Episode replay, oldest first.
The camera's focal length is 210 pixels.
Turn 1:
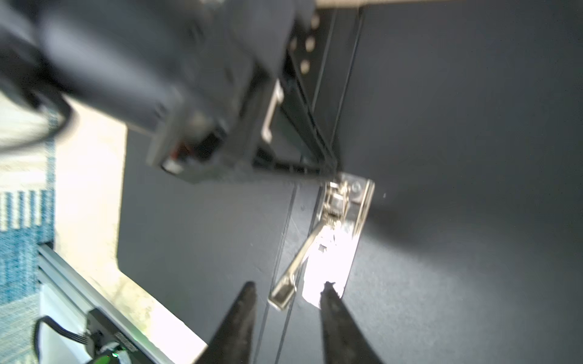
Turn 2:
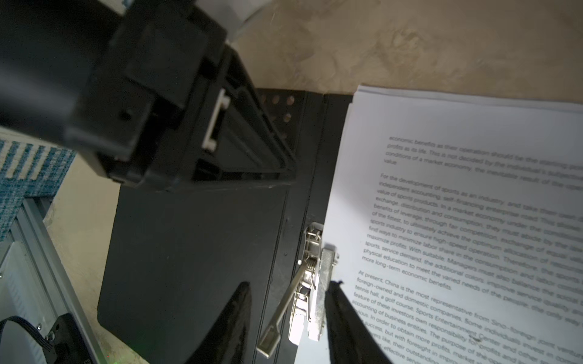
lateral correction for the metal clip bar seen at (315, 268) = right
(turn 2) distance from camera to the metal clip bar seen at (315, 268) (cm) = 17.7
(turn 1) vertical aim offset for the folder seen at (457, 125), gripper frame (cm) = up by 6.0
